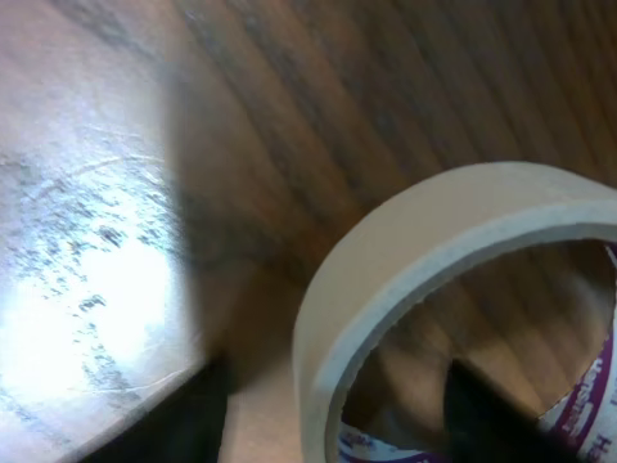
Question: How much distance separates the camera from the spot at pixel (x=112, y=367)? No need to be exact.
Answer: That's 4 inches.

Question: How much distance separates the camera from the spot at pixel (x=325, y=19)? No need to be exact.
Answer: That's 3 inches.

Question: How much distance separates the camera from the spot at pixel (x=179, y=183)? No need to be exact.
Answer: That's 3 inches.

